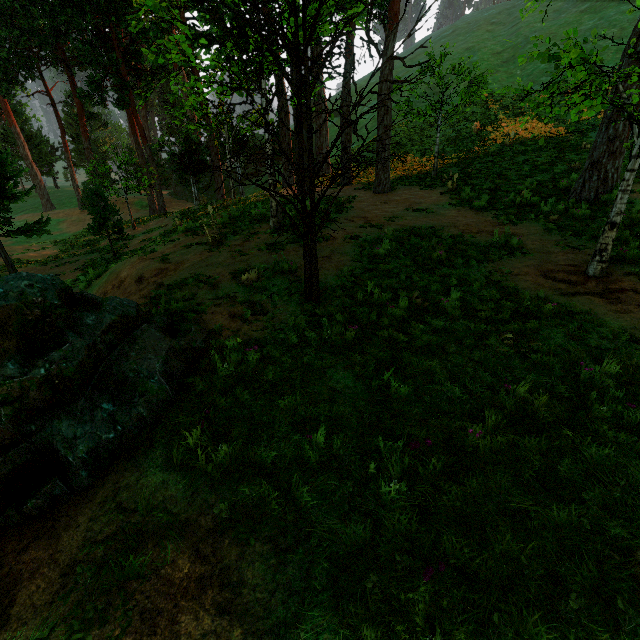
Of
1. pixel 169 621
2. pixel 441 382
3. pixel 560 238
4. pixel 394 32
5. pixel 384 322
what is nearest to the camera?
pixel 169 621

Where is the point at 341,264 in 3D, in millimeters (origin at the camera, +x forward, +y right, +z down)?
(7410, 498, -1285)

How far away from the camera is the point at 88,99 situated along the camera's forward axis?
2456cm

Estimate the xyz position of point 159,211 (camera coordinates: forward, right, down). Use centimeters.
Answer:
(3008, -1509, -1020)

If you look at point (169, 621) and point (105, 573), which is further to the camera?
point (105, 573)

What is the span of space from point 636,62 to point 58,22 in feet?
117

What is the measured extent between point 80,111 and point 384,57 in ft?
102

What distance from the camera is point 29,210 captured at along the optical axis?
135 feet

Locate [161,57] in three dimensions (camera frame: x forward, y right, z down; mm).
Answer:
(8750, -4334, -7178)

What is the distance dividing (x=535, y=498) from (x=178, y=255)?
9458 mm

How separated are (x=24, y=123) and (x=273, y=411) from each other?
6006 centimetres

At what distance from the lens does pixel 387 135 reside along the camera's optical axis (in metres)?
14.2

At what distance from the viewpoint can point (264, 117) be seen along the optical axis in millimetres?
5121

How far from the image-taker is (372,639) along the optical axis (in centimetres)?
202

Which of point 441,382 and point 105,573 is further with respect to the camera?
point 441,382

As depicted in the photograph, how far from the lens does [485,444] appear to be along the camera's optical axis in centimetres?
297

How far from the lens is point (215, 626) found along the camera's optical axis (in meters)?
2.17

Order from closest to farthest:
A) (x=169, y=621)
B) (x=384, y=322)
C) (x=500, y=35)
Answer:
(x=169, y=621), (x=384, y=322), (x=500, y=35)

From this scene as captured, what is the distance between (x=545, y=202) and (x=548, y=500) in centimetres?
1081

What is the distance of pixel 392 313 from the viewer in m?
5.18

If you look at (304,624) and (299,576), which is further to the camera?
(299,576)

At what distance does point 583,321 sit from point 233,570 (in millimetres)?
5467

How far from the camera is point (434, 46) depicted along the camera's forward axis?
56.6 meters
